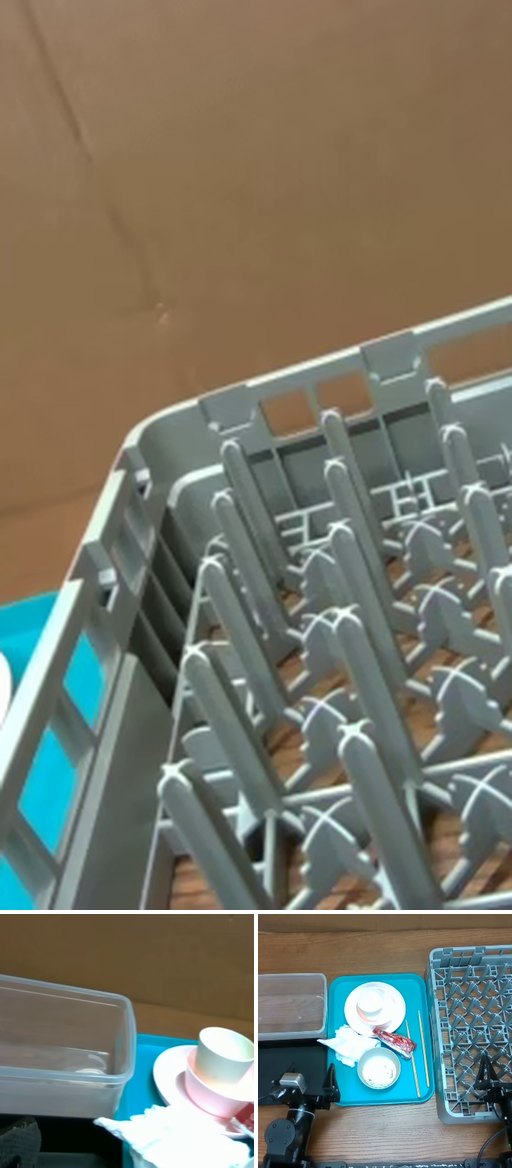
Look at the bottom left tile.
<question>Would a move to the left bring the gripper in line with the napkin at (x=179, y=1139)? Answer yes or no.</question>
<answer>no</answer>
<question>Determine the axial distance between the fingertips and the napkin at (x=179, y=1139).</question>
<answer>0.11 m</answer>
